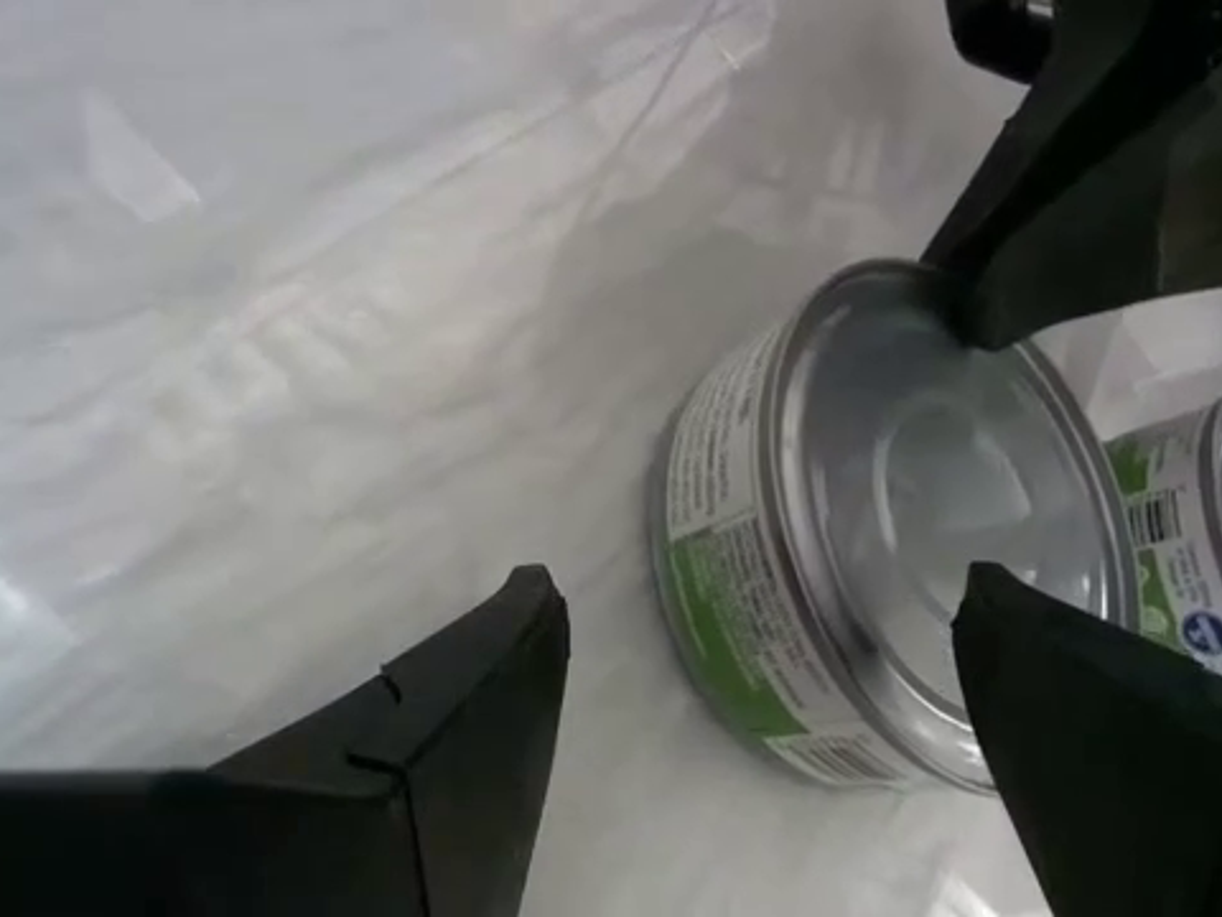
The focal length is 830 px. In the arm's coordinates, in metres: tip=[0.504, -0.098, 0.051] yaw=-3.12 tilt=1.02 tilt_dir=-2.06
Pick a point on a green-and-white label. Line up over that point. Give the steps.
Green-and-white label: at (762, 671)
Going straight down, the gripper lands at: (734, 618)
Error right in the image ≈ 0.010 m
Error up in the image ≈ -0.005 m
Image right, in the arm's axes = (cos(yaw), sin(yaw)) = (cos(-3.12), sin(-3.12)) = (-1.000, -0.022)
Image up, in the arm's axes = (-sin(yaw), cos(yaw)) = (0.022, -1.000)
Move = error right × image right + error up × image up = 0.010 × (-1.000, -0.022) + (-0.005) × (0.022, -1.000) = (-0.010, 0.005) m
New position = tip + move = (0.504, -0.098) + (-0.010, 0.005) = (0.494, -0.093) m
Length of the move = √((-0.010)² + 0.005²) = 0.011 m
Lined up before moving (within 0.02 m)? 0.011 < 0.02, so yes
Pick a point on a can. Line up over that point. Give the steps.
Can: at (882, 457)
Going straight down, the gripper lands at: (734, 618)
Error right in the image ≈ 0.022 m
Error up in the image ≈ 0.028 m
Image right, in the arm's axes = (cos(yaw), sin(yaw)) = (cos(-3.12), sin(-3.12)) = (-1.000, -0.022)
Image up, in the arm's axes = (-sin(yaw), cos(yaw)) = (0.022, -1.000)
Move = error right × image right + error up × image up = 0.022 × (-1.000, -0.022) + 0.028 × (0.022, -1.000) = (-0.021, -0.028) m
New position = tip + move = (0.504, -0.098) + (-0.021, -0.028) = (0.483, -0.126) m
Length of the move = √((-0.021)² + (-0.028)²) = 0.035 m
Lined up before moving (within 0.02 m)? 0.035 ≥ 0.02, so no
